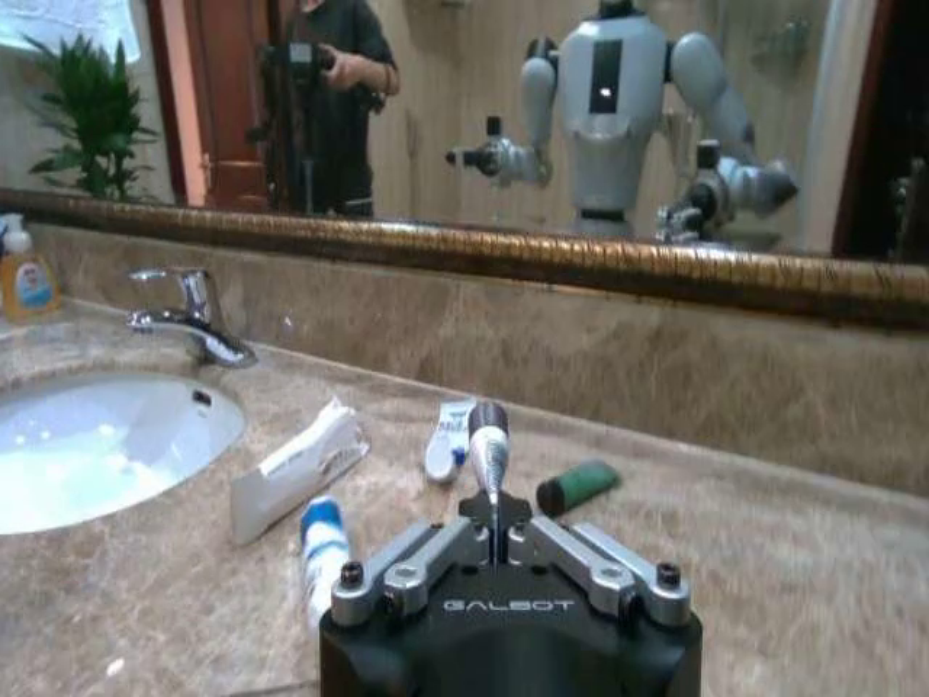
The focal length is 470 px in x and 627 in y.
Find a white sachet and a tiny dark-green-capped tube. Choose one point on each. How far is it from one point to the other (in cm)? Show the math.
White sachet: at (299, 465), depth ≈ 46.5 cm
Tiny dark-green-capped tube: at (576, 487), depth ≈ 46.9 cm
Difference across the image ≈ 27.4 cm
Depth difference = 46.9 − 46.5 = 0.4 cm
Distance = √(difference across the image² + depth difference²) = √(27.4² + 0.4²) = 27.4 cm
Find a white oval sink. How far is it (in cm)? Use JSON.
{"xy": [87, 443], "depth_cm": 71.7}
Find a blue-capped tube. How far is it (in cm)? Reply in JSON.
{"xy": [322, 552], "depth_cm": 35.9}
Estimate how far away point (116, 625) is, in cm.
35.3
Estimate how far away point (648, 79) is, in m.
1.229
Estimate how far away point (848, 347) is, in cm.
47.2
